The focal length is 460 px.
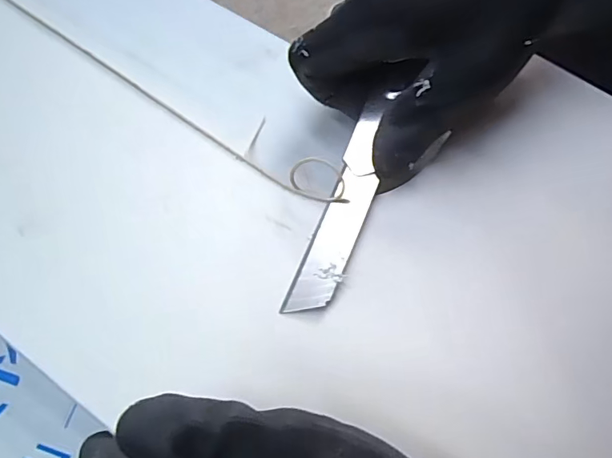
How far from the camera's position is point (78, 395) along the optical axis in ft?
0.57

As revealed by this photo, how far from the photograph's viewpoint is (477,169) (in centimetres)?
20.4

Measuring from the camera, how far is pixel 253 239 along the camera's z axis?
0.649ft

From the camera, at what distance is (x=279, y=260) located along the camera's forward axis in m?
0.19

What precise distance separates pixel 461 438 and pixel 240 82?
0.636 feet

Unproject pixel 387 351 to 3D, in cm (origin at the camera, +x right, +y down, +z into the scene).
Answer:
(3.2, 4.8, 18.1)

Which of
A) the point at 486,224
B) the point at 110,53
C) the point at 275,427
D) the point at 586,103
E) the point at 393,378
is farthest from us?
the point at 110,53

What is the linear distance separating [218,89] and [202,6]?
5.3 cm

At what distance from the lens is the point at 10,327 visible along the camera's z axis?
0.604 ft

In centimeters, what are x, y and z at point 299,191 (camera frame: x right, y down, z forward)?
(-0.3, -1.7, 20.5)

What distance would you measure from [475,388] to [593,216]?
0.309ft

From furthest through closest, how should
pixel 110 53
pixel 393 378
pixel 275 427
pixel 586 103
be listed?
pixel 110 53, pixel 586 103, pixel 393 378, pixel 275 427

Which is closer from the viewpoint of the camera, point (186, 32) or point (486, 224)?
point (486, 224)

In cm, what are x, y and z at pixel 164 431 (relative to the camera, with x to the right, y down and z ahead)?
(-4.2, 6.0, 13.7)

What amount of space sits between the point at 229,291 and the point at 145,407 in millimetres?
58

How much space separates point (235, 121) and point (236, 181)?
47 mm

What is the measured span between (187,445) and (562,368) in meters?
0.14

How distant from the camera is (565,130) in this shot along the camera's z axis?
21.4cm

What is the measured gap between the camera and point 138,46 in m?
0.25

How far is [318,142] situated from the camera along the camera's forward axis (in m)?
0.23

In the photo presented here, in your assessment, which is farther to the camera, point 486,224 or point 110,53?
point 110,53

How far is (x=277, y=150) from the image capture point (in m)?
0.23

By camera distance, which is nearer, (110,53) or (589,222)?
(589,222)
